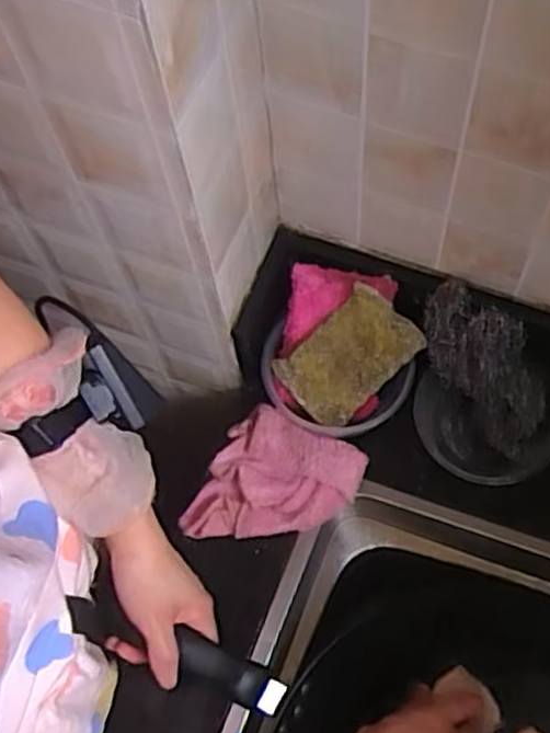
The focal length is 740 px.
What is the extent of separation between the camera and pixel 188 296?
61.9cm

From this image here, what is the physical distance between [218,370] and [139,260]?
160mm

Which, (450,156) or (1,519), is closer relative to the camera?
(1,519)

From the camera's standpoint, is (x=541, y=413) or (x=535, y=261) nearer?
(x=535, y=261)

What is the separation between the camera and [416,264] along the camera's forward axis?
65.9cm

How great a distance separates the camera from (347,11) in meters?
0.476

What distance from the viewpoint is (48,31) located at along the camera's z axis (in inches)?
16.60

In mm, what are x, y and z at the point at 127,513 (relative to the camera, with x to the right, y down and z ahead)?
(-101, 107, 547)

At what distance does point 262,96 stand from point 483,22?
0.581 ft

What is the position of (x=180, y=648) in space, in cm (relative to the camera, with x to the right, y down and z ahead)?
(-7.1, 22.2, 58.3)

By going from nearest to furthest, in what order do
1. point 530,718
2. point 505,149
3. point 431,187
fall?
point 505,149, point 431,187, point 530,718

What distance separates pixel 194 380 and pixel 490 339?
0.308 metres

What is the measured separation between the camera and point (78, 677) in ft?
1.625

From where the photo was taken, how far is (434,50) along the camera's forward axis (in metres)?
0.470

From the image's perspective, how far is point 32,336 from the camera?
1.696 feet

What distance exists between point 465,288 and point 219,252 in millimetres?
216

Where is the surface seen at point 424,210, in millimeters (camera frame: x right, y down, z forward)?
(124, -124, 600)

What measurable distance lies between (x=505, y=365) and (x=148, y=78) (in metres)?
0.361

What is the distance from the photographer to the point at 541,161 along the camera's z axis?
50.5 cm

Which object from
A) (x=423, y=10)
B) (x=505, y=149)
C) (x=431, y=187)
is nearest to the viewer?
(x=423, y=10)

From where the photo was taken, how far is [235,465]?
68.0 centimetres

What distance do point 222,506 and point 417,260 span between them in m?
0.279
